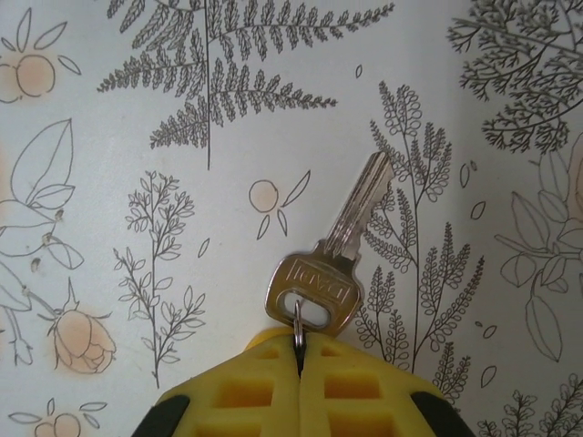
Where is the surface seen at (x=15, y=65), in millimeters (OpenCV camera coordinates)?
(-72, -40, 91)

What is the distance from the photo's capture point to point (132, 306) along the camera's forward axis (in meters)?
0.10

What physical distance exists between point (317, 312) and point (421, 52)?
0.07 metres

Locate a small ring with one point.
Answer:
[298,319]

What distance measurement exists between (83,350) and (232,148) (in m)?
0.07

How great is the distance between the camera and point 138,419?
0.331 ft

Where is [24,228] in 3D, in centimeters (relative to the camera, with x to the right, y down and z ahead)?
(-7.3, 0.3, 9.5)

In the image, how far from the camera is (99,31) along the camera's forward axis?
3.56 inches

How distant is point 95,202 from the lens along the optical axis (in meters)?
0.10

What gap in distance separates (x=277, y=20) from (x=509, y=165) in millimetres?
72

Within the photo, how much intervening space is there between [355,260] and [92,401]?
0.09 m

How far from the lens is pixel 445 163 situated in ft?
0.31

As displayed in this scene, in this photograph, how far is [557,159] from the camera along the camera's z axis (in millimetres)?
95

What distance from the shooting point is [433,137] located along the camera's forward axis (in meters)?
0.09

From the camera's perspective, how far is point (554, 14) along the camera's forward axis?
9.1cm
